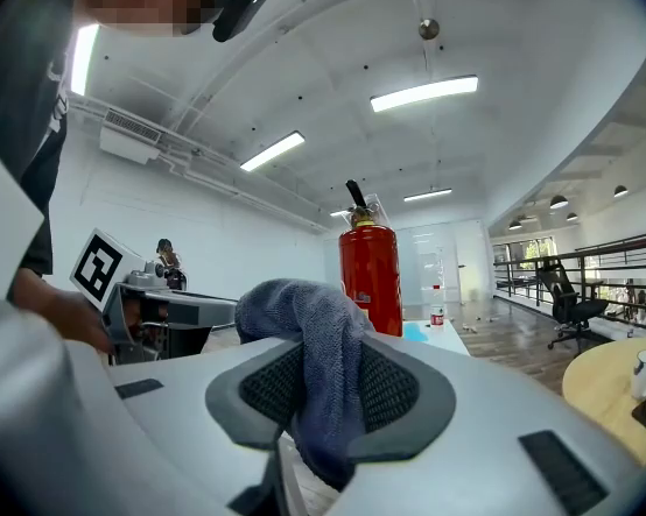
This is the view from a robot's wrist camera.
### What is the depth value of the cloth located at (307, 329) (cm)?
about 9.5 centimeters

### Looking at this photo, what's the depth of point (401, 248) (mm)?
about 4990 millimeters

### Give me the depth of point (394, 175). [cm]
about 426.0 centimeters

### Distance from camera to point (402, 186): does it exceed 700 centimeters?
no

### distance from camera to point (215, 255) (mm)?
about 3341 millimeters

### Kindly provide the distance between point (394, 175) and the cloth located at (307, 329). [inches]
about 202.2 inches

